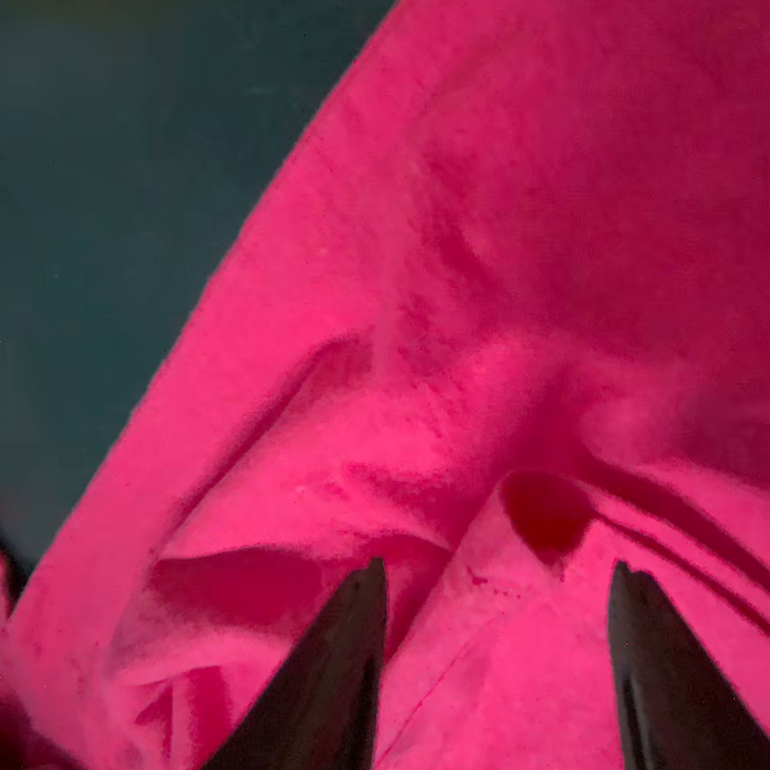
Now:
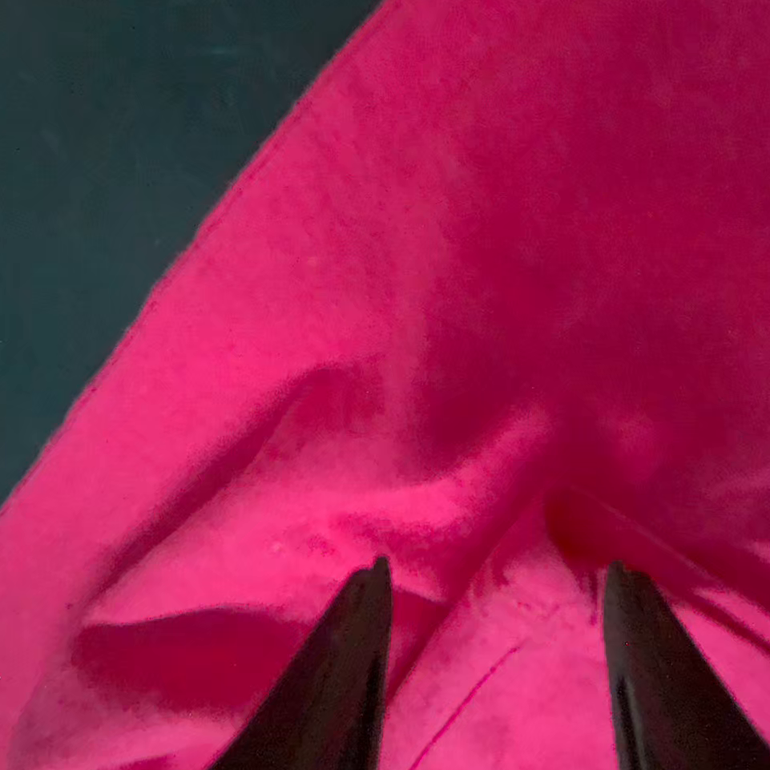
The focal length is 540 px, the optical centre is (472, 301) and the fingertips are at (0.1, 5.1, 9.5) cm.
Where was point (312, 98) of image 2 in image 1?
[317, 122]
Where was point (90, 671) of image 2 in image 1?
[162, 593]
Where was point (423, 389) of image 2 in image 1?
[400, 351]
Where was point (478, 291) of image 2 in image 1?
[439, 270]
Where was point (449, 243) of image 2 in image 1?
[415, 232]
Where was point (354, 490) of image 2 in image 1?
[358, 440]
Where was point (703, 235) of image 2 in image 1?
[613, 218]
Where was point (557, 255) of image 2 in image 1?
[500, 239]
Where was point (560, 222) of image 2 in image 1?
[501, 212]
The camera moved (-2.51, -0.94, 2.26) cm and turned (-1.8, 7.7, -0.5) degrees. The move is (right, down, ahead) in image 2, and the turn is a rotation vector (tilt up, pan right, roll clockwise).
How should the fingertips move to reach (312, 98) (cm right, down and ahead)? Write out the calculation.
Match in image 1: (317, 122)
Lens distortion: small
Corrected for the turn = (317, 122) rotated by (1.8, -7.7, 0.5) degrees = (234, 92)
Parallax in x = 234 - 312 = -78 px
Pixels from centre = 234 - 472 = -238 px
Depth = (focal length * move right - pixels from centre * move ahead) / parallax = (540 * (-2.51) - (-238) * 2.26) / (-78) = (-1355.4 - (-537.88)) / (-78) = -817.52 / (-78) = 10.5 cm
Right of the camera ~ -3.1 cm
Down from the camera ~ -3.7 cm
Offset = (right, down, depth) - fingertips = (-3.1, -3.7, 10.5) - (0.1, 5.1, 9.5) = (-3.2, -8.8, 1.0) cm
Between the fingers? no
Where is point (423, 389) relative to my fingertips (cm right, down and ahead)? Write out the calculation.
Match in image 1: (400, 351)
Lens distortion: small
Corrected for the turn = (400, 351) rotated by (1.8, -7.7, 0.5) degrees = (324, 334)
Parallax in x = 324 - 423 = -99 px
Pixels from centre = 324 - 472 = -148 px
Depth = (focal length * move right - pixels from centre * move ahead) / parallax = (540 * (-2.51) - (-148) * 2.26) / (-99) = (-1355.4 - (-334.48)) / (-99) = -1020.92 / (-99) = 10.3 cm
Right of the camera = (x - centre x) * depth / focal length = (423 - 472) * 10.3 / 540 = -0.9 cm
Down from the camera = (y - centre y) * depth / focal length = (389 - 301) * 10.3 / 540 = 1.7 cm
Offset = (right, down, depth) - fingertips = (-0.9, 1.7, 10.3) - (0.1, 5.1, 9.5) = (-1.0, -3.4, 0.8) cm
Between the fingers? no
